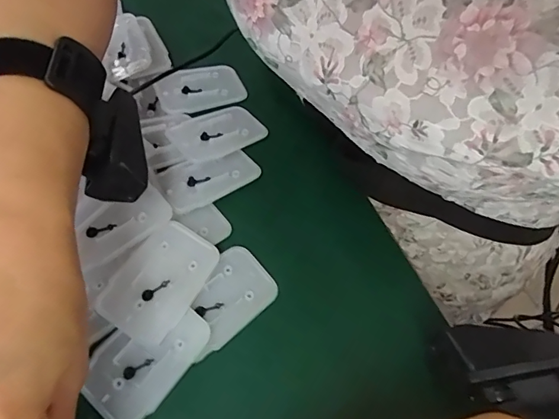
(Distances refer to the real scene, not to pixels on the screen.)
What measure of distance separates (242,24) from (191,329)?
0.17 metres

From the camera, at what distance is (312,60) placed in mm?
226

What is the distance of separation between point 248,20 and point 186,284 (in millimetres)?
153

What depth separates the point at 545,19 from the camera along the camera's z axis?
0.495 ft

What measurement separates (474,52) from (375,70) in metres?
0.04

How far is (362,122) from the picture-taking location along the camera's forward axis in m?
0.22

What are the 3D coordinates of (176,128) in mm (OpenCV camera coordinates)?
(-77, -60, 334)

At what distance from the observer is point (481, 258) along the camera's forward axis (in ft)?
1.27

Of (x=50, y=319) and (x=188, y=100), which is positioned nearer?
(x=50, y=319)

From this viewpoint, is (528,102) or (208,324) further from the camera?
(208,324)

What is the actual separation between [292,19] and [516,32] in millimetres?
108

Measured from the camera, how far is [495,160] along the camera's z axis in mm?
188

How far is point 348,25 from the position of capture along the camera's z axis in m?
0.21

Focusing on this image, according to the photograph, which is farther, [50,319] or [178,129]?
[178,129]

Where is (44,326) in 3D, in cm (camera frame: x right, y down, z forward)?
(-8.8, 4.4, 16.9)

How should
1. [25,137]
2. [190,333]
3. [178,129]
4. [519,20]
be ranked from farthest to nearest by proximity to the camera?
[178,129] > [190,333] > [25,137] > [519,20]

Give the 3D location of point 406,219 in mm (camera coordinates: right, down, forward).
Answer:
(98, 7, 360)

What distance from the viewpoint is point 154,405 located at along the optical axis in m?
0.24

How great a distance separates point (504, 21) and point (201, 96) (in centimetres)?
24.0

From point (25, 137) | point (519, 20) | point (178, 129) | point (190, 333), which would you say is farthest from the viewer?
point (178, 129)

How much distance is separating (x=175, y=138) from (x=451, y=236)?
229 mm

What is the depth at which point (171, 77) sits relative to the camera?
353 millimetres

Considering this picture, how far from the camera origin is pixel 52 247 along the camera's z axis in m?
0.18
